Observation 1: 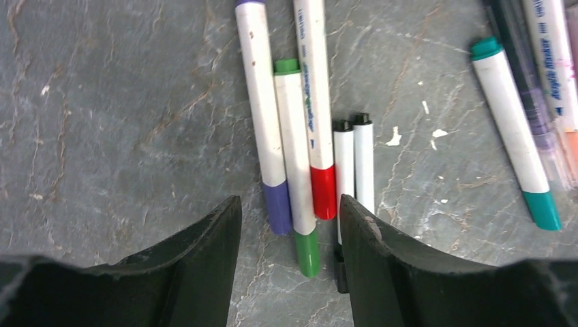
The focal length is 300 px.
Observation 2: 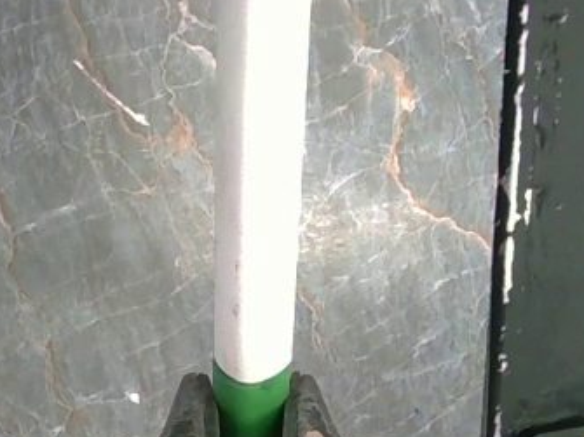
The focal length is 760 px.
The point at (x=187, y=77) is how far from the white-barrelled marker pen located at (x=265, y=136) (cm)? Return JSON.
{"estimate_cm": 18.7}
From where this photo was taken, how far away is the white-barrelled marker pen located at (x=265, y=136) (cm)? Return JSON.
{"estimate_cm": 10.3}
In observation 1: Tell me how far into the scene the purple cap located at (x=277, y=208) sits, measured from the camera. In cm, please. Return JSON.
{"estimate_cm": 15.9}
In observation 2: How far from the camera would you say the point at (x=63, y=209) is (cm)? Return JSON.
{"estimate_cm": 27.7}
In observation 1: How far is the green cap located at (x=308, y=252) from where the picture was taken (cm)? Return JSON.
{"estimate_cm": 16.9}
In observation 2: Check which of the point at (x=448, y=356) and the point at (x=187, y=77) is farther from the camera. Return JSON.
{"estimate": "point at (x=448, y=356)"}
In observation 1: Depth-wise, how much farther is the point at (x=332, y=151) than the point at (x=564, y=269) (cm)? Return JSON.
{"estimate_cm": 12.4}
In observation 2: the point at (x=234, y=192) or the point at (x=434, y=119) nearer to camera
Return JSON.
{"estimate": "point at (x=234, y=192)"}
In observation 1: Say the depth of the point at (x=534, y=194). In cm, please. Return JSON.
{"estimate_cm": 16.8}
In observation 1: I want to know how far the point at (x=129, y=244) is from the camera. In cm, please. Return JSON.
{"estimate_cm": 17.2}
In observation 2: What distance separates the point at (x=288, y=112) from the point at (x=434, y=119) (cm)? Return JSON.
{"estimate_cm": 22.1}
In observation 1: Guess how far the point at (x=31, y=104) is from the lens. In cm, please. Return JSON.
{"estimate_cm": 14.4}
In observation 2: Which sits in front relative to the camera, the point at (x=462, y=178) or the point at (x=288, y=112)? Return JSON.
{"estimate": "point at (x=288, y=112)"}
